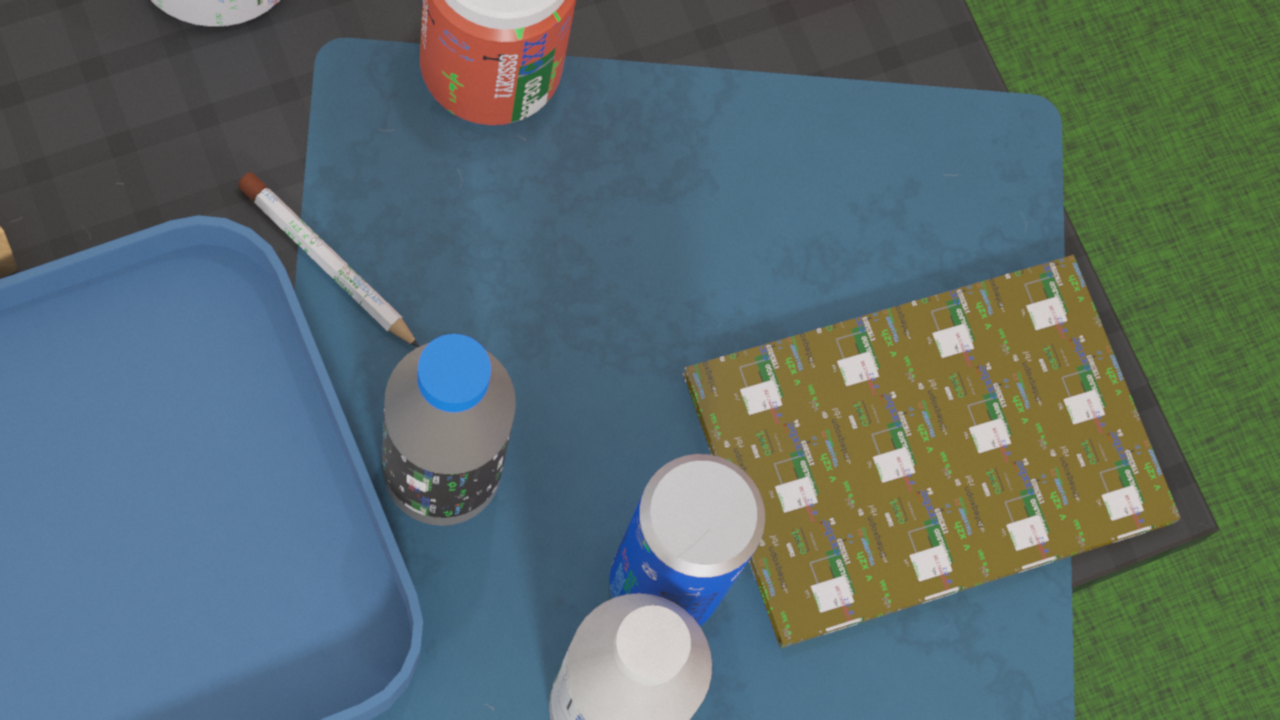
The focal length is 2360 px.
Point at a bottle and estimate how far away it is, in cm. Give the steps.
Pixel: (633, 664)
Endpoints: (565, 657), (710, 657)
Size in the image = 710 - 565 = 145 px
Physical size ≈ 6.1 cm
Depth = focal length * physical size / size in the image = 2360 * 6.1 / 145 = 99.3 cm
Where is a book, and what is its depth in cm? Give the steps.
Pixel: (932, 448)
Endpoints: (888, 309), (976, 585)
Size in the image = sqrt((976 - 888)^2 + (585 - 309)^2) = 290 px
Physical size ≈ 14.2 cm
Depth = focal length * physical size / size in the image = 2360 * 14.2 / 290 = 115.6 cm
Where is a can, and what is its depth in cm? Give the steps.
Pixel: (690, 534)
Endpoints: (634, 512), (746, 562)
Size in the image = sqrt((746 - 634)^2 + (562 - 512)^2) = 123 px
Physical size ≈ 5.1 cm
Depth = focal length * physical size / size in the image = 2360 * 5.1 / 123 = 97.9 cm
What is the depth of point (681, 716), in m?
0.983
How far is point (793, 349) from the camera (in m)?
1.147
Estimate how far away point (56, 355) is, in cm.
111.1
